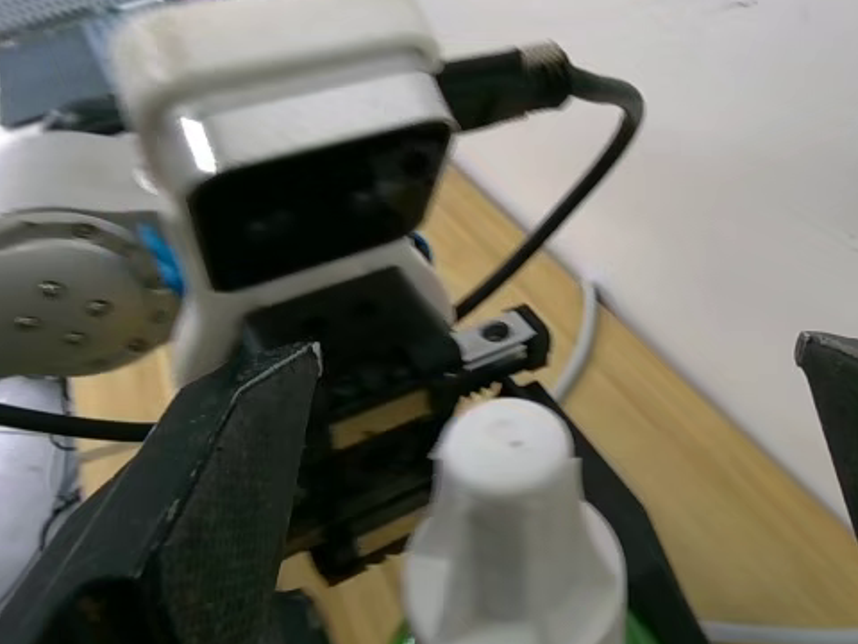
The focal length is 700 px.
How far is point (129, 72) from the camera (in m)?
0.099
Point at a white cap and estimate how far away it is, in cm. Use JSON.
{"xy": [513, 503], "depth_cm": 9.8}
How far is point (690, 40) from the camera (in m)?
0.287
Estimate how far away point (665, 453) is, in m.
0.341
